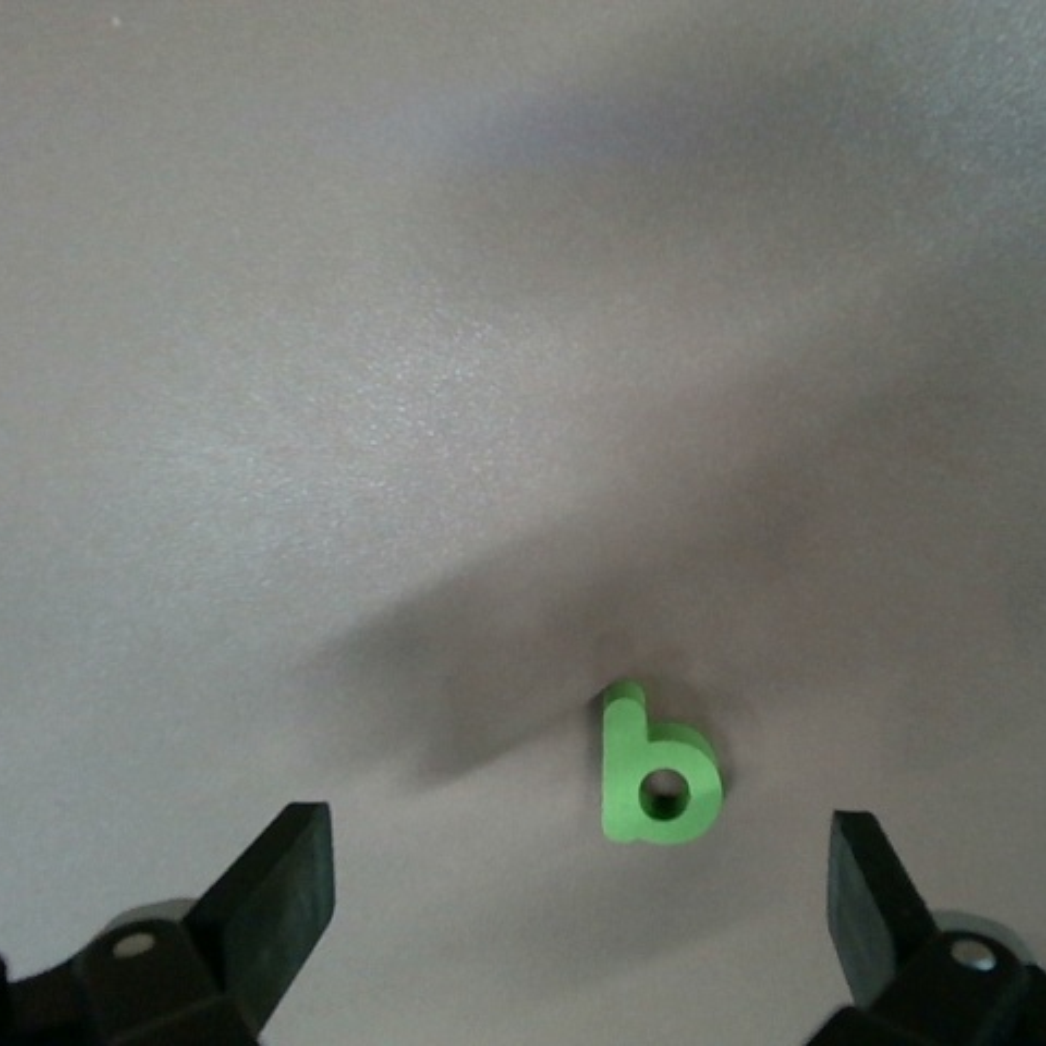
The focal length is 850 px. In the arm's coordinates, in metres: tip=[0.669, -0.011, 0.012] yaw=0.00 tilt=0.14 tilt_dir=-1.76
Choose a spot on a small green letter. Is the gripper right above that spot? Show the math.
Small green letter: at (639, 746)
Going straight down, the gripper lands at: (588, 805)
Error right in the picture ≈ 0.012 m
Error up in the picture ≈ 0.018 m
Picture right, in the arm's axes = (cos(yaw), sin(yaw)) = (cos(0.00), sin(0.00)) = (1.000, 0.000)
Picture up, in the arm's axes = (-sin(yaw), cos(yaw)) = (0.000, 1.000)
Move = error right · picture right + error up · picture up = 0.012 · (1.000, 0.000) + 0.018 · (0.000, 1.000) = (0.012, 0.018) m
New position = tip + move = (0.669, -0.011) + (0.012, 0.018) = (0.681, 0.007) m
Length of the move = √(0.012² + 0.018²) = 0.022 m
Lined up (within 0.02 m)? 0.022 ≥ 0.02, so no
